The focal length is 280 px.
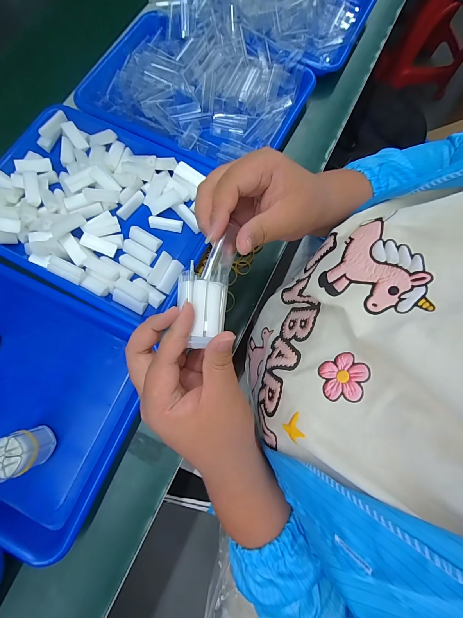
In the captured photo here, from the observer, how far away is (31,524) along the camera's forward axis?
30.4 cm

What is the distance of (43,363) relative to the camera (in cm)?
35.4

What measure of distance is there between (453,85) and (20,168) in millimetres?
1836

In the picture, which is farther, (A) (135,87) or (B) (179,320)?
(A) (135,87)

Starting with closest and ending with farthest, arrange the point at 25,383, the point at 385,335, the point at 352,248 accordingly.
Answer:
the point at 385,335
the point at 352,248
the point at 25,383

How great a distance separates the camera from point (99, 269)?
1.166ft

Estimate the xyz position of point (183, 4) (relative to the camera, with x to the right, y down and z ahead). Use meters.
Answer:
(-0.084, -0.529, 0.455)

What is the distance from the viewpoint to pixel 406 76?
1350 mm

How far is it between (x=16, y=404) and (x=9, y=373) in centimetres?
4.0

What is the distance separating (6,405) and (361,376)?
0.40m

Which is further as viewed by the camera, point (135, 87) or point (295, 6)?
point (295, 6)

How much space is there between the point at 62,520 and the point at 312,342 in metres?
0.33

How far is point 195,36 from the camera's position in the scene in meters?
0.43

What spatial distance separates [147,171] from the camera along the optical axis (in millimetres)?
389

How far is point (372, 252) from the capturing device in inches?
8.29

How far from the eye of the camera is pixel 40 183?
1.218 feet

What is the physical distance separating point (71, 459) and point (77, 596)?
15.1 cm

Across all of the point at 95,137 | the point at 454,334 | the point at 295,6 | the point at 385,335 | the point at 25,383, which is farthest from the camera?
the point at 295,6

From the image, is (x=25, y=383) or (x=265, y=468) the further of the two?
(x=25, y=383)

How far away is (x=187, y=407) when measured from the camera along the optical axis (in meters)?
0.21

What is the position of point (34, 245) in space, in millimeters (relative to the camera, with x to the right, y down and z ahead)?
(-251, -82, 339)

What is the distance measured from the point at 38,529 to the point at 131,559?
0.10 m

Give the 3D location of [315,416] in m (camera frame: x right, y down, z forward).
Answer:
(0.059, 0.075, 0.210)
